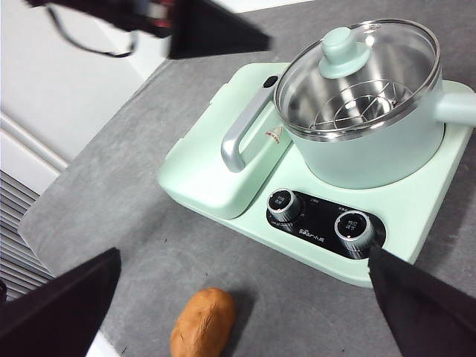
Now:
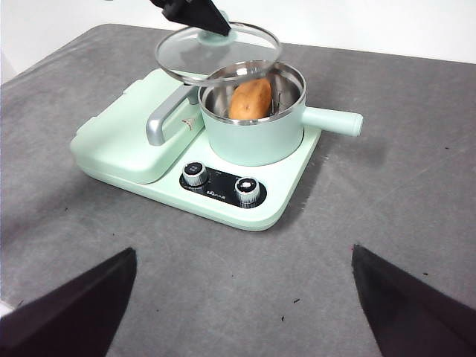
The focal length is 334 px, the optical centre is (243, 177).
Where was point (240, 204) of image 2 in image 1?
[346, 252]
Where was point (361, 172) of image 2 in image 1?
out of view
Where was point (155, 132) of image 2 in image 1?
[230, 156]
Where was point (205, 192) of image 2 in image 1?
[298, 231]
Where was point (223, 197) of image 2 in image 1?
[321, 239]
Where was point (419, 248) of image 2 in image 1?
out of view
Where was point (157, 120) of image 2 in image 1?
[232, 141]
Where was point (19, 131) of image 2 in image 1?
[132, 154]
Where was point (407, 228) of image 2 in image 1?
out of view
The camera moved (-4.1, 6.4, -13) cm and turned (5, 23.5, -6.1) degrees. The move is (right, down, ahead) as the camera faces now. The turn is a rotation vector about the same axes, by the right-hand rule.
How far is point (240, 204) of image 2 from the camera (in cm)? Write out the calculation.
Same point in image 1: (346, 252)
Lens distortion: small
Without the rotation = (346, 252) rotated by (-5, -23.5, 6.1) degrees = (197, 284)
Parallax in y = 284 − 204 = 80 px
Pixels from centre = 284 − 177 = 107 px
Depth = (focal length × move down − pixels from centre × move ahead) ÷ parallax = (334 × 6.4 − 107 × (-13)) ÷ 80 = (2137.6 − (-1391)) ÷ 80 = 3528.6 ÷ 80 = 44.1 cm
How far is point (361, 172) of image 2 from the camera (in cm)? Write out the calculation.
Same point in image 1: out of view, so can't triangulate
Estimated depth ≈ 53.5 cm
